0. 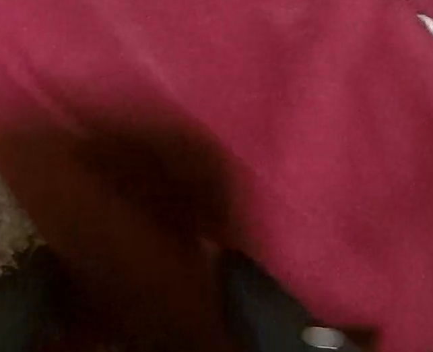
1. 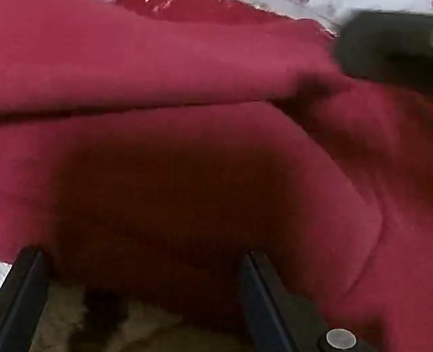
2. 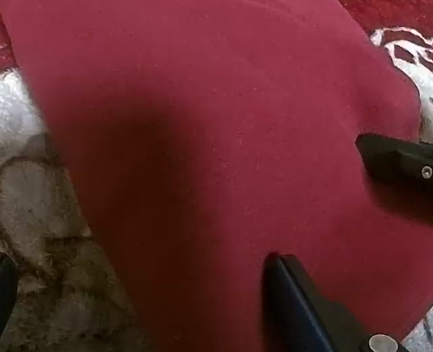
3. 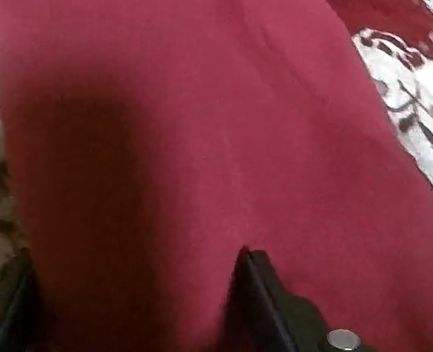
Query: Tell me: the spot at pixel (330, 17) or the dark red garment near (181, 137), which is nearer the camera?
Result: the dark red garment near (181, 137)
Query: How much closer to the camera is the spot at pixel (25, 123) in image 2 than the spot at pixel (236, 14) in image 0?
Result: 0.030 m
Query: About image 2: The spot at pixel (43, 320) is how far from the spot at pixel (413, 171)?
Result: 0.149 m
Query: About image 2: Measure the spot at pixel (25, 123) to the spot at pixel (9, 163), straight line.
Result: 0.022 m
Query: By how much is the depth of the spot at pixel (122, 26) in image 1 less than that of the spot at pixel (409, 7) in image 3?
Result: 0.369 m
